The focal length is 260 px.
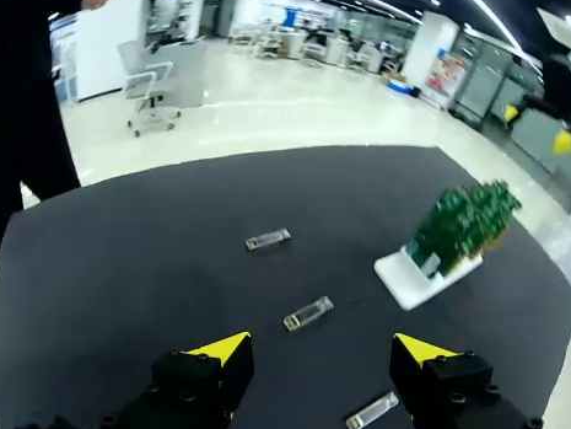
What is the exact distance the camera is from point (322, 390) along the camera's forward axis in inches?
8.11

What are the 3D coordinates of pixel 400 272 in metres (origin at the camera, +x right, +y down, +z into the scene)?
(0.158, 0.078, 0.323)

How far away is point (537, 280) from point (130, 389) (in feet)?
2.420

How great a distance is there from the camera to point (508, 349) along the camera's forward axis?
0.236 m

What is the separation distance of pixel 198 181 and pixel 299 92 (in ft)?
11.868

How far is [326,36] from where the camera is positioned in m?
4.810

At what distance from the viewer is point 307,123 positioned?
8.795ft

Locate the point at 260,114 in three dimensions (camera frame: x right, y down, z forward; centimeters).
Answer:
(-29.4, -108.1, 267.1)

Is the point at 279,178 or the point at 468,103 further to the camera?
the point at 468,103

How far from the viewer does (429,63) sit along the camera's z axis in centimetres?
452.8

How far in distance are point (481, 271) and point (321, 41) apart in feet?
20.198

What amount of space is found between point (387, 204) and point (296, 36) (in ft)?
19.208

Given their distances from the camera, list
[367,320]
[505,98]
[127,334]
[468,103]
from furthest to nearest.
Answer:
[468,103], [505,98], [367,320], [127,334]

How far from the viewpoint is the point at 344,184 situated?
1.538ft

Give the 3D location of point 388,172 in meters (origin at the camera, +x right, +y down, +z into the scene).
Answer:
(0.226, -0.097, 0.540)

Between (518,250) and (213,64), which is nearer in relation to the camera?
(518,250)

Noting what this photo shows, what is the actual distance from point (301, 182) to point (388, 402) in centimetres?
36.1

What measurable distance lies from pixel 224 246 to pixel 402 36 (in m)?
7.319

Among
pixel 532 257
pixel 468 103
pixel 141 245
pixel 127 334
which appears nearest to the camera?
pixel 127 334

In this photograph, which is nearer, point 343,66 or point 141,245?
point 141,245

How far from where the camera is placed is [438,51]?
14.032ft

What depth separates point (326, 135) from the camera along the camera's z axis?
98.81 inches

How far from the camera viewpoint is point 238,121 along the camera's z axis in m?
2.493
